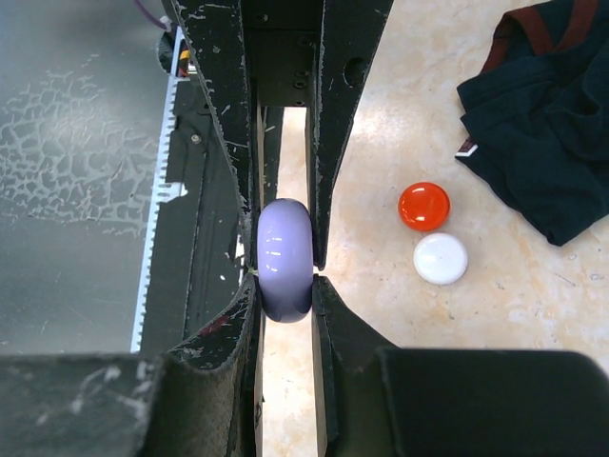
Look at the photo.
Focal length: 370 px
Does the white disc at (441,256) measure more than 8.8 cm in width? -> no
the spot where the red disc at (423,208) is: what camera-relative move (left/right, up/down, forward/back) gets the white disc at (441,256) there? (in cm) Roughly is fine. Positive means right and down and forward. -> (-1, -5, 1)
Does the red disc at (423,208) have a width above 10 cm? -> no
